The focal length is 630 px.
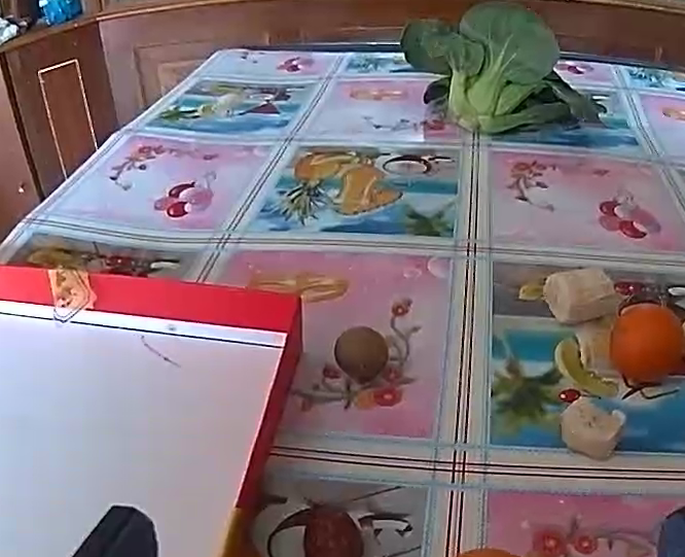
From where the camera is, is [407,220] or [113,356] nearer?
[113,356]

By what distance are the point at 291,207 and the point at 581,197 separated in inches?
7.44

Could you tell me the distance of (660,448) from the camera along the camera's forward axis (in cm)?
22.6

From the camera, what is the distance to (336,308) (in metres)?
0.315

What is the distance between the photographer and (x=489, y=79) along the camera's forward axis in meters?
0.458

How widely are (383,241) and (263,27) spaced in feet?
3.617

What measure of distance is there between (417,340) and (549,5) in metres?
1.146

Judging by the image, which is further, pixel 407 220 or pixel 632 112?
pixel 632 112

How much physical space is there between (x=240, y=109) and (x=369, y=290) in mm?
303

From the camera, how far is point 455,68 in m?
0.461

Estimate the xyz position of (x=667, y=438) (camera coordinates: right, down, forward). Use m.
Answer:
(0.133, 0.064, 0.229)

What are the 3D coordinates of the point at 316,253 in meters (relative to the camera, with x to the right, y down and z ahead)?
(-0.015, -0.014, 0.355)

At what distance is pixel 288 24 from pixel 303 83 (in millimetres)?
777

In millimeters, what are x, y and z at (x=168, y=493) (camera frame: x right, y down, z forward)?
(-67, 79, 221)

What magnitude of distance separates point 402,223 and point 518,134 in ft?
0.558

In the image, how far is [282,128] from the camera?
1.697ft

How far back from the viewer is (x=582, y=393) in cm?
25.6

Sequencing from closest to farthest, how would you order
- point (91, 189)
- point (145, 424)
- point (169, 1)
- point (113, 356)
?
1. point (145, 424)
2. point (113, 356)
3. point (91, 189)
4. point (169, 1)

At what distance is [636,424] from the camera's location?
0.238 meters

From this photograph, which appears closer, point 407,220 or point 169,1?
point 407,220

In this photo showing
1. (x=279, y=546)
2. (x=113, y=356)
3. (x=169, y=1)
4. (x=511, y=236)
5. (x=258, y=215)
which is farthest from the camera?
(x=169, y=1)

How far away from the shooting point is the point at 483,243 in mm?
353

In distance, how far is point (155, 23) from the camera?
1.333 meters
